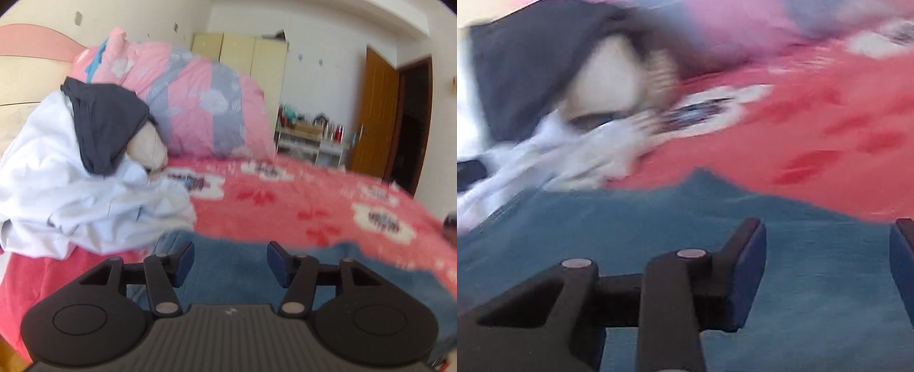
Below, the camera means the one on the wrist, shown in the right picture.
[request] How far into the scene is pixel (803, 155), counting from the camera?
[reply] 483 mm
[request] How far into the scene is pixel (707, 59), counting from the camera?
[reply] 1078 mm
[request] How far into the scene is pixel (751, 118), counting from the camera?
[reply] 665 mm
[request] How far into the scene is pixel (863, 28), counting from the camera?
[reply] 945 mm
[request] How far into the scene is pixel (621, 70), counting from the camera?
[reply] 814 mm
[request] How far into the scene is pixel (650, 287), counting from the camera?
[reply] 89 mm
